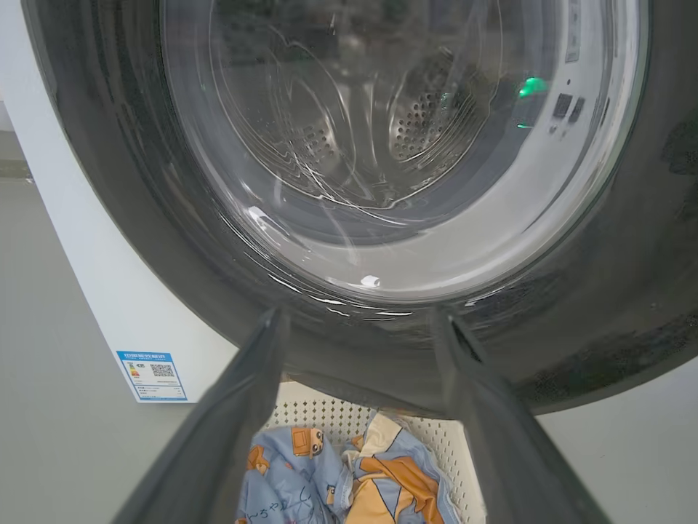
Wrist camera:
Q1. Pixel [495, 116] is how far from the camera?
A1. About 12.6 in.

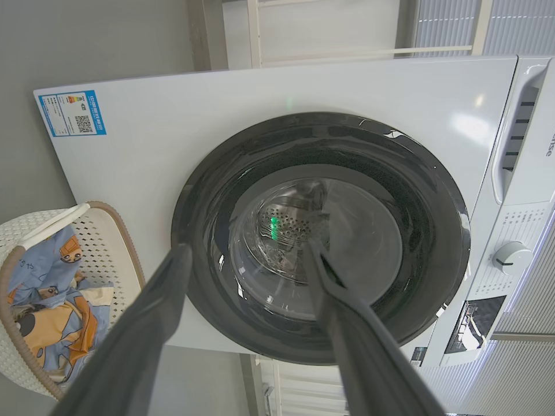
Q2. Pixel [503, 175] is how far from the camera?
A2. About 15.3 in.

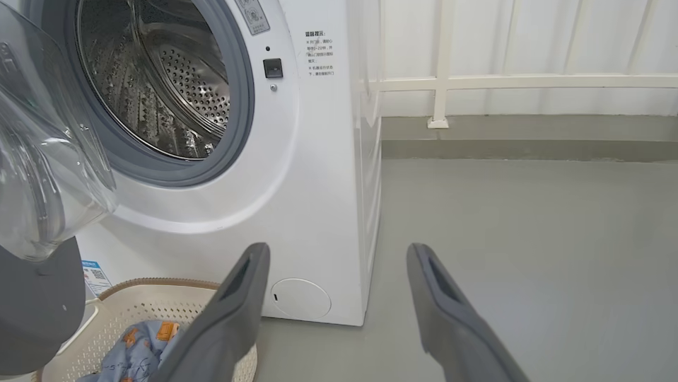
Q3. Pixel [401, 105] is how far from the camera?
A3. About 48.7 in.

